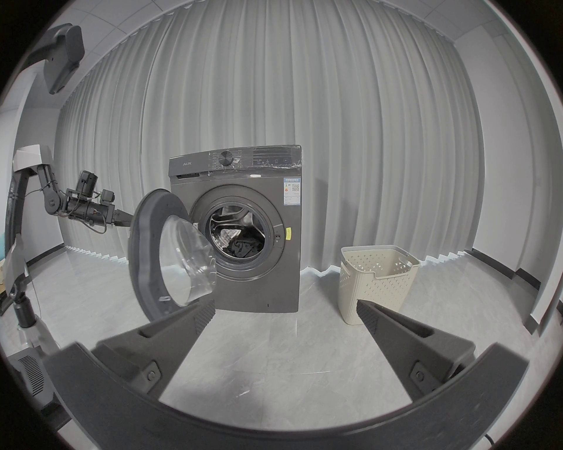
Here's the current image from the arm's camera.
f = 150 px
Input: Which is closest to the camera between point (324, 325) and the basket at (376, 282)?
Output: basket at (376, 282)
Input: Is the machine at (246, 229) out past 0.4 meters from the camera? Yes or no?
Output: yes
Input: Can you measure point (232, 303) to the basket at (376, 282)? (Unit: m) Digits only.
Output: 0.729
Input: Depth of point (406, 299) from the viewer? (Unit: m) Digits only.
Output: 0.757
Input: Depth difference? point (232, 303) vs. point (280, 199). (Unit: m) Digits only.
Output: 0.161
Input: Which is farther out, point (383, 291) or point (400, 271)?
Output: point (400, 271)
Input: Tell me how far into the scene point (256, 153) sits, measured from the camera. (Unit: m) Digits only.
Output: 0.552
